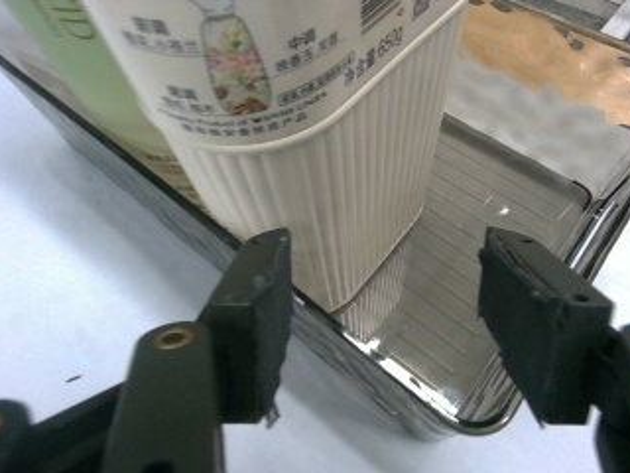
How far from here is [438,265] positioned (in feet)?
0.65

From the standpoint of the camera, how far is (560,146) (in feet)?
0.66

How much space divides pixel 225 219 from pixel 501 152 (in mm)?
173

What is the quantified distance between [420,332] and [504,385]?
0.09 metres

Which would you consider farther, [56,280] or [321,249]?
[56,280]

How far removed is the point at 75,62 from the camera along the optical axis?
0.12 meters

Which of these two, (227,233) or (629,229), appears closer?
(227,233)

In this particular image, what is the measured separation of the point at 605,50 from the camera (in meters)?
0.16

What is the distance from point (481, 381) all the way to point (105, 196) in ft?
0.69

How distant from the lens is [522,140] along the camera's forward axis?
0.709 feet

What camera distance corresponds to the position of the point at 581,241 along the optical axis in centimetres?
16.9

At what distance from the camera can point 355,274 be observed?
0.17 metres

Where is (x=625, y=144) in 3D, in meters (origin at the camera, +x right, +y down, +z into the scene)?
(0.136, -0.040, 0.177)

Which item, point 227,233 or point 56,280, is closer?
point 227,233

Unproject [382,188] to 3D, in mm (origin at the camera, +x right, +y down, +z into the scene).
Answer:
(23, -16, 143)

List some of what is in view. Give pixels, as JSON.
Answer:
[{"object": "ribbed cream bottle", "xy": [308, 148]}]

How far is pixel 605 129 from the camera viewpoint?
0.18 meters

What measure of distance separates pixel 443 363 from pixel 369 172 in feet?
0.32
